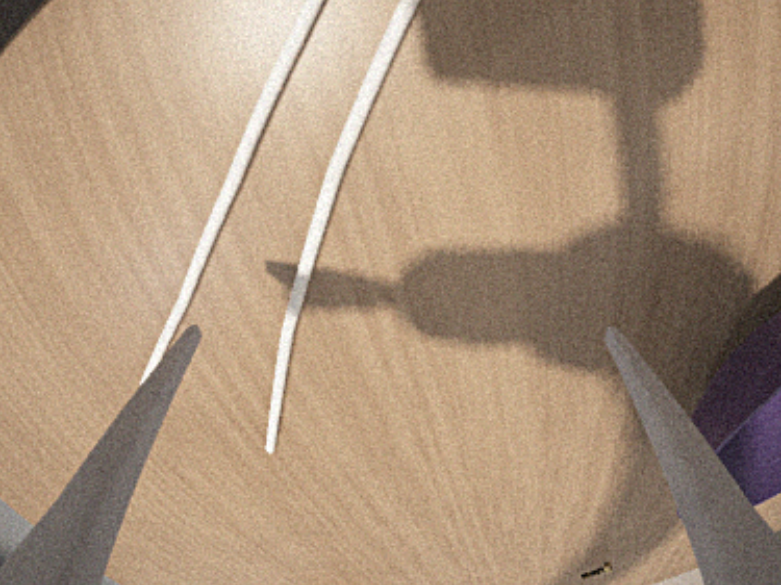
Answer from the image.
Q: How far does the point at column 294, row 36 sit from the gripper fingertips in cm? A rough figure will do. Tell me briefly.
A: Looks like 8 cm.
Q: How far does the point at column 648, row 86 sit from the gripper fingertips in cm? A rough figure will do. Tell me briefly.
A: Looks like 10 cm.
